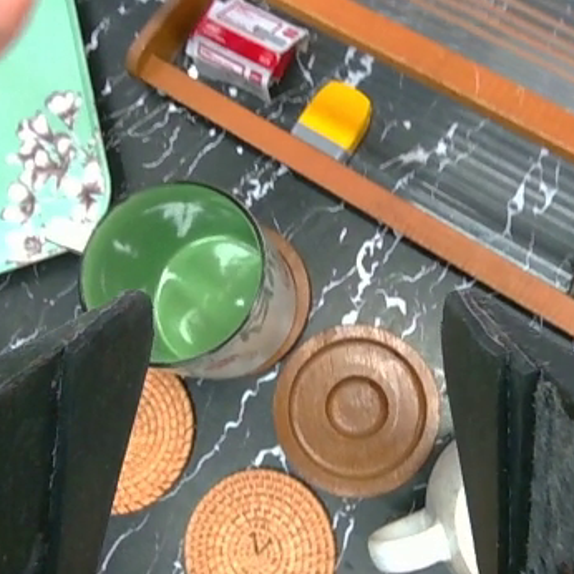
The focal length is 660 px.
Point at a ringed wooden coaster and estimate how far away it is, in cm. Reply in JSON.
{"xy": [261, 549], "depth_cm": 41.0}
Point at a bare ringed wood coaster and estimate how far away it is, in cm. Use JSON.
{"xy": [357, 400], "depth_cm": 42.8}
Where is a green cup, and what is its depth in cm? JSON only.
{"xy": [181, 243], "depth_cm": 43.9}
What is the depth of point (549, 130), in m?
0.303
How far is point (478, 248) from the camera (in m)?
0.427
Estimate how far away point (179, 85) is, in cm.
48.1
